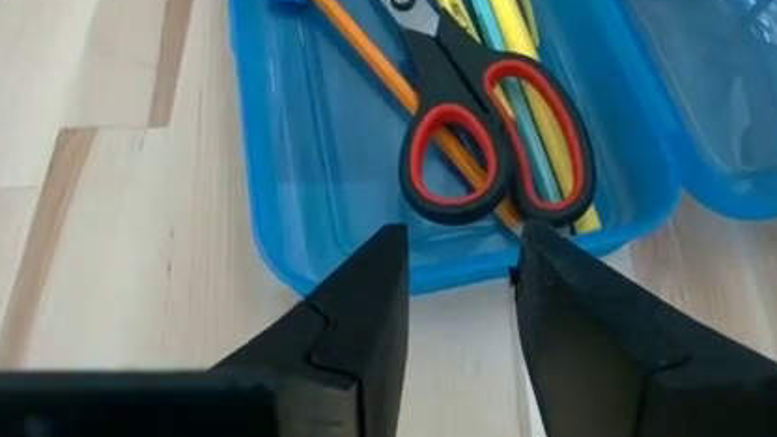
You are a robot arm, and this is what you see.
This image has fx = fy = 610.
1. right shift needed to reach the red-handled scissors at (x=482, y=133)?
Yes
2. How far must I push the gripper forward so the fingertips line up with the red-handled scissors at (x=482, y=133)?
4.5 inches along the approach axis.
